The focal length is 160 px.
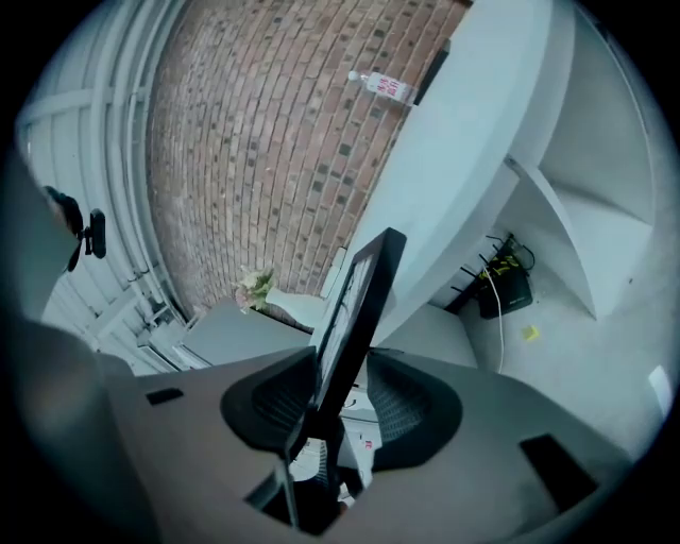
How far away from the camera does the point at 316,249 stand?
82.5cm

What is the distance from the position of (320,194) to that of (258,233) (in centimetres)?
42.4

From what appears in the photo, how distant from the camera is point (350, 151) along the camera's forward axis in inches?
21.75

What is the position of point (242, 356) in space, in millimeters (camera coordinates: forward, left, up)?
(845, 608, -573)

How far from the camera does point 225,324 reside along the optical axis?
0.96m

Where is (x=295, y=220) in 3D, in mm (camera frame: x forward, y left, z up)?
(756, 211, 226)

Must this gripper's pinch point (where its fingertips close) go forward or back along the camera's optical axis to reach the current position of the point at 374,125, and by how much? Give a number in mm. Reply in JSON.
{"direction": "forward", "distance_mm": 376}

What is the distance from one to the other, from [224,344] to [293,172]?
1097mm

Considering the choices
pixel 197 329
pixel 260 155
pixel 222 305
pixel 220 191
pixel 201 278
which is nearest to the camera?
pixel 260 155

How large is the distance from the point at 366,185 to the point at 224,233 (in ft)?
2.90

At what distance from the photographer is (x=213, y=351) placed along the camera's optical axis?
0.79 meters

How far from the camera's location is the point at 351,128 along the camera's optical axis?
19.73 inches

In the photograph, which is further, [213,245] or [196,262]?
[196,262]

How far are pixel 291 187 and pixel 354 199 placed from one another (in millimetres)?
291

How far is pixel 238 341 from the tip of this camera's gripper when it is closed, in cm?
113.2

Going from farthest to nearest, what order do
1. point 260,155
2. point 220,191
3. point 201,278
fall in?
1. point 201,278
2. point 220,191
3. point 260,155

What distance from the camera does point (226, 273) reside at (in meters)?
1.08

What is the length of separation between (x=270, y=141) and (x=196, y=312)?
223.4 cm

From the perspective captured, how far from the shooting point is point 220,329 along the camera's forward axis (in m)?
0.91

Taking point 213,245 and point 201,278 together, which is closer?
point 213,245

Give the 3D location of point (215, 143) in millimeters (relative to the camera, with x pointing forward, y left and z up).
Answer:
(584, 646, 640)

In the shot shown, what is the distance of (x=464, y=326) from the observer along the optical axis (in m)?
0.68

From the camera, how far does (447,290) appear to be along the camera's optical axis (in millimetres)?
698

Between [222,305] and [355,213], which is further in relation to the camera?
[222,305]

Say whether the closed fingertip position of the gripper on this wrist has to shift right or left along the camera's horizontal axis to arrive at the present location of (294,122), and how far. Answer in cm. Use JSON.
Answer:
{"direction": "left", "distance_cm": 17.4}

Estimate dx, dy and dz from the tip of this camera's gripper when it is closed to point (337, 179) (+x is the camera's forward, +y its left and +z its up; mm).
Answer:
(515, -1, 420)

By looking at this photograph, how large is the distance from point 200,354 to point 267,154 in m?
1.19
